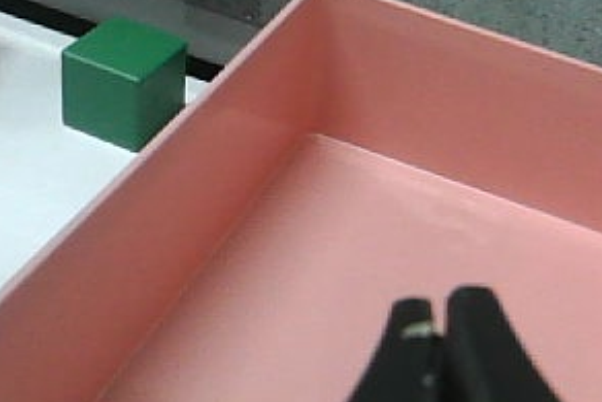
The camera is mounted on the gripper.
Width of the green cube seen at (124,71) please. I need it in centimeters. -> 6.5
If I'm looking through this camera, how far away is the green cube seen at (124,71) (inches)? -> 21.5
